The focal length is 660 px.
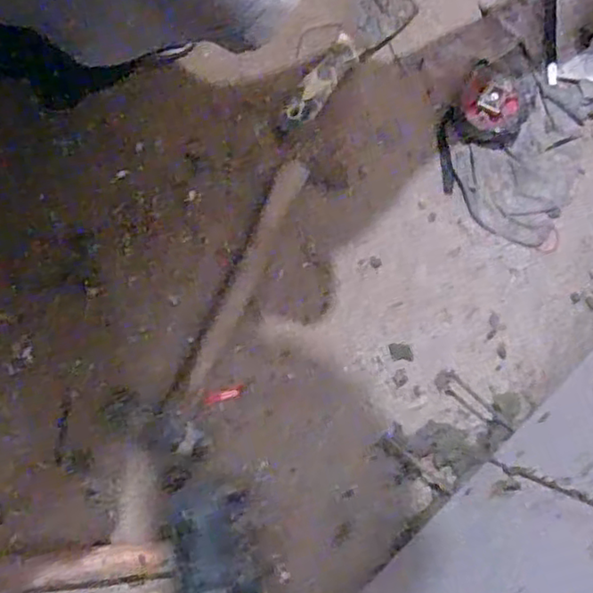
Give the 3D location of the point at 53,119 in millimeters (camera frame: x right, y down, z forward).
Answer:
(-235, -171, 617)

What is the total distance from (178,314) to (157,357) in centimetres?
4.4

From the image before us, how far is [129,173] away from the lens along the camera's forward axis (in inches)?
24.82

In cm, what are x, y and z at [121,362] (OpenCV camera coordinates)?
(-16.1, 6.1, 60.6)

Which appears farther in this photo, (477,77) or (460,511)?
(477,77)

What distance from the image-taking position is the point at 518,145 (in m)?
0.633

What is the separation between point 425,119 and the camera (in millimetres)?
640

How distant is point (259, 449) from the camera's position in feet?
1.973

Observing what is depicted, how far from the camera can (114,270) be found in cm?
62.3

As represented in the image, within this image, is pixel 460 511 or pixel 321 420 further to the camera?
pixel 321 420

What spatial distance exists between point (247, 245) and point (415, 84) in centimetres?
23.4

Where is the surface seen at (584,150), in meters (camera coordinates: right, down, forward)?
(0.282, -0.143, 0.640)

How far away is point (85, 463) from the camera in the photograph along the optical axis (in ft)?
1.987

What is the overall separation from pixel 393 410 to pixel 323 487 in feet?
0.303

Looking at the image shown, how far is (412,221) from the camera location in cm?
63.5

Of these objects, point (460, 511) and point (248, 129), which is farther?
point (248, 129)

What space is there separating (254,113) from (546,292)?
33.0 centimetres

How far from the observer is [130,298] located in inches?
24.42

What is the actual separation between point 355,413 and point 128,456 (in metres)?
0.209

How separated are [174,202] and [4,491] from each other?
0.305 meters

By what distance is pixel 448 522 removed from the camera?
1.744 feet
